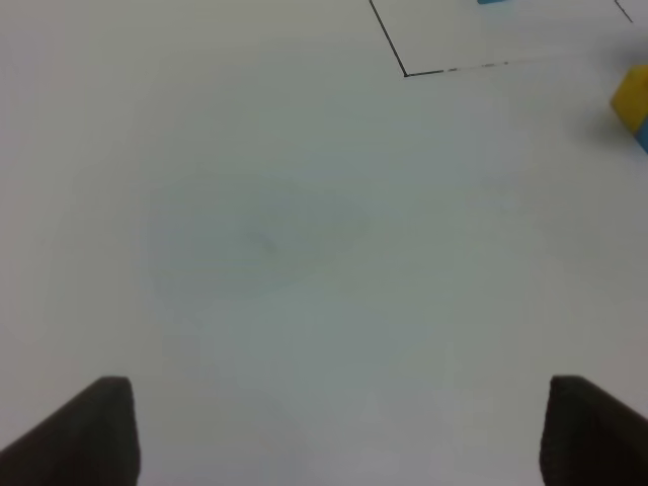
In camera coordinates, the surface at (521, 241) has a depth of 40.1 cm.
The surface at (455, 143) is farther from the camera than the surface at (295, 356) by 9.7 cm.
The distance between the camera and the surface at (489, 467) comes out to 31.9 cm.
The estimated depth of the surface at (460, 307) from the camera is 37.3 cm.
The depth of the surface at (196, 343) is 36.1 cm.
In the real scene, the surface at (489, 467) and the surface at (196, 343) are separated by 17.4 cm, point to point.
Relative to the camera, the surface at (266, 369) sits at a depth of 35.2 cm.
The surface at (266, 369) and the surface at (295, 356) are 1.8 cm apart.
